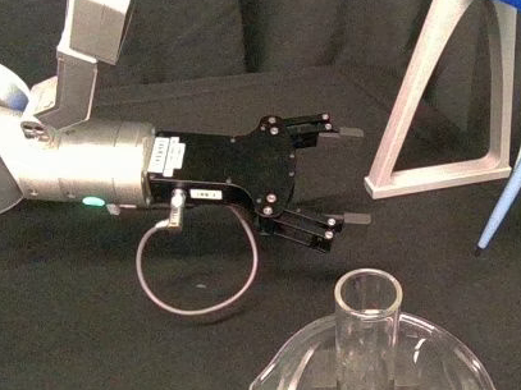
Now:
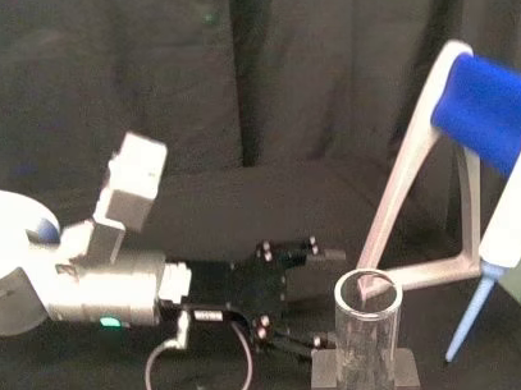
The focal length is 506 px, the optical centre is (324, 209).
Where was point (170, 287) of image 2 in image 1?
[161, 160]
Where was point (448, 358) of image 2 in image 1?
[481, 245]
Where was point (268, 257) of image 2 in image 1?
[274, 132]
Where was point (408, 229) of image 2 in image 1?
[428, 133]
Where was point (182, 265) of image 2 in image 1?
[175, 139]
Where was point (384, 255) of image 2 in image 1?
[403, 151]
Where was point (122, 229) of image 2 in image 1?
[92, 63]
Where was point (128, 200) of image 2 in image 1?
[93, 14]
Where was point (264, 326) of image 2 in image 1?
[270, 204]
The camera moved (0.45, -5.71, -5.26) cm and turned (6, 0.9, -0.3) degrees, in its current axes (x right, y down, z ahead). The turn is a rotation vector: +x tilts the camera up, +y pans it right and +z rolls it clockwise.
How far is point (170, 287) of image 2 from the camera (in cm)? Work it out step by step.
Same point in image 1: (161, 160)
Lens distortion: small
Without the rotation = (161, 160) rotated by (-6, -0.9, 0.3) degrees = (153, 212)
Parallax in y = 212 - 287 = -75 px
Pixels from centre = 212 - 209 = 3 px
Depth = (focal length * move down - pixels from centre * move ahead) / parallax = (506 * (-5.71) - 3 * (-5.26)) / (-75) = (-2889.26 - (-15.78)) / (-75) = -2873.48 / (-75) = 38.3 cm
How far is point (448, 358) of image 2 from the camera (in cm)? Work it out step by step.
Same point in image 1: (481, 245)
Lens distortion: small
Without the rotation = (481, 245) rotated by (-6, -0.9, 0.3) degrees = (474, 299)
Parallax in y = 299 - 358 = -59 px
Pixels from centre = 299 - 209 = 90 px
Depth = (focal length * move down - pixels from centre * move ahead) / parallax = (506 * (-5.71) - 90 * (-5.26)) / (-59) = (-2889.26 - (-473.4)) / (-59) = -2415.86 / (-59) = 40.9 cm
